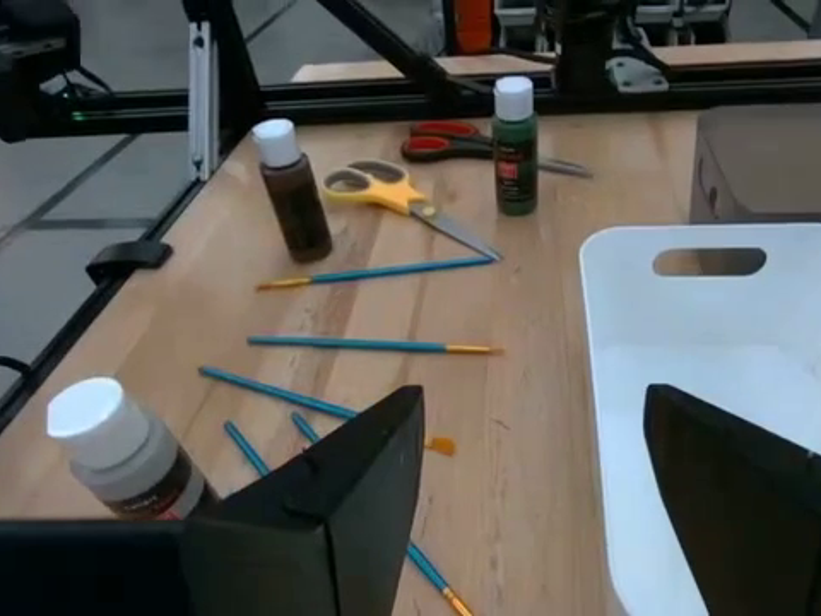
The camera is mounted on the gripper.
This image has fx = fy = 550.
The fingertips would draw level with the green bottle at column 515, row 124 after a forward move of 31.2 cm.
Measured along the approach axis, the fingertips are short of the brown bottle at column 291, row 185 by 27.9 cm.
For the TCP to aim directly at the brown bottle at column 291, row 185, the required in-plane correction is 13.8 cm left and 0.4 cm up.
In the gripper's frame, the green bottle at column 515, row 124 sits relative to its pointing line, up or down, at 4.1 cm up.
